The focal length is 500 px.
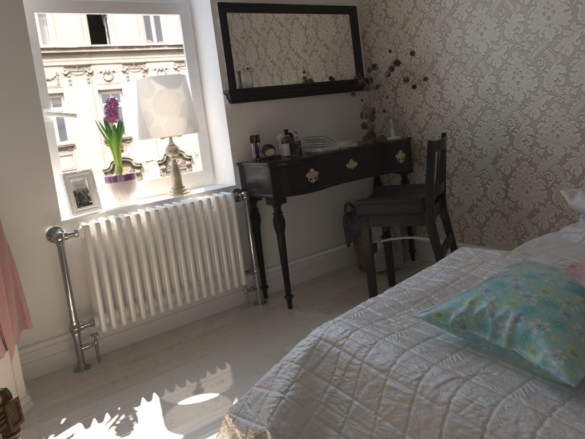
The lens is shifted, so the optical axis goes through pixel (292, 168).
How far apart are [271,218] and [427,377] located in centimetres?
210

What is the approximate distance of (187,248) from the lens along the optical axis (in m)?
2.60

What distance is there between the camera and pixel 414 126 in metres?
3.23

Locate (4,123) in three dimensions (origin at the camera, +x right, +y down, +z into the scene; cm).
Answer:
(-129, -20, 226)

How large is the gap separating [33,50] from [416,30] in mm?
2152

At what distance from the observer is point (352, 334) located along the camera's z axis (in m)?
1.24

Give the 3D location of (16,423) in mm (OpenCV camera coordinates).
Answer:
(-709, 653, 1294)

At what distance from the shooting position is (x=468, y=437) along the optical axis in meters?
0.90

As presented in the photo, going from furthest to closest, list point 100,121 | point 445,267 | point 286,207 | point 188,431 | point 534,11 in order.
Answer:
point 286,207 → point 100,121 → point 534,11 → point 188,431 → point 445,267

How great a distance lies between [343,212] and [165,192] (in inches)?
46.7

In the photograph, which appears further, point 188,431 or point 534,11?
point 534,11

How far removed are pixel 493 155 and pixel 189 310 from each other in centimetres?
188

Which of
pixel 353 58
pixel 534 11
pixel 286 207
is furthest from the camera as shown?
pixel 353 58

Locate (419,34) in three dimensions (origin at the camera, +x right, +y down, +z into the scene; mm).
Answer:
(776, -819, 3079)

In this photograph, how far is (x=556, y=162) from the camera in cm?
252

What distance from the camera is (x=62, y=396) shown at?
84.1 inches

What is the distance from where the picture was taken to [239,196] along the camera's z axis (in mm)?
2830

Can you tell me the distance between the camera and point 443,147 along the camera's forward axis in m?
2.48

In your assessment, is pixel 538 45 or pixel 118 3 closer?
pixel 538 45

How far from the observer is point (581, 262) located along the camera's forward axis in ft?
5.19

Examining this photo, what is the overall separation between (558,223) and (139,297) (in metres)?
2.13

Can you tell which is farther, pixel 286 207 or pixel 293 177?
pixel 286 207

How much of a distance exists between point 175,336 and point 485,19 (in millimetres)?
2345
